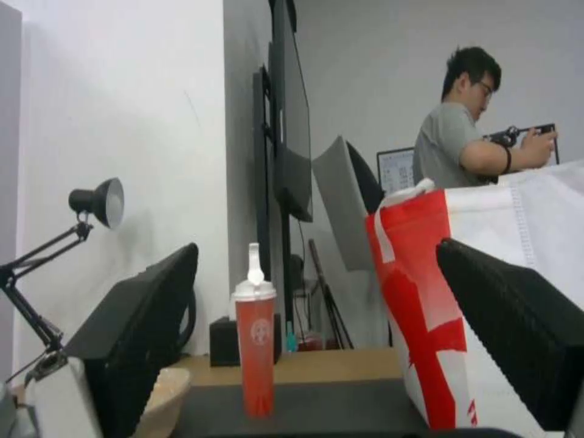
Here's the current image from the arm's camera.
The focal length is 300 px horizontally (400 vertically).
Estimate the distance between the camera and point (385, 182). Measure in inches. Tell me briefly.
Along the camera's viewing axis, point (385, 182) is 106.9 inches out.
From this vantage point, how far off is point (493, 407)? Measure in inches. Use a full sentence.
In this image, the depth of point (493, 407) is roughly 13.1 inches.
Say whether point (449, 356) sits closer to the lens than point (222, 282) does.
yes
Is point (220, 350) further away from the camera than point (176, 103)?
no
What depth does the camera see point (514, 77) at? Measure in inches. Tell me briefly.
In camera coordinates, point (514, 77) has a depth of 113.1 inches.
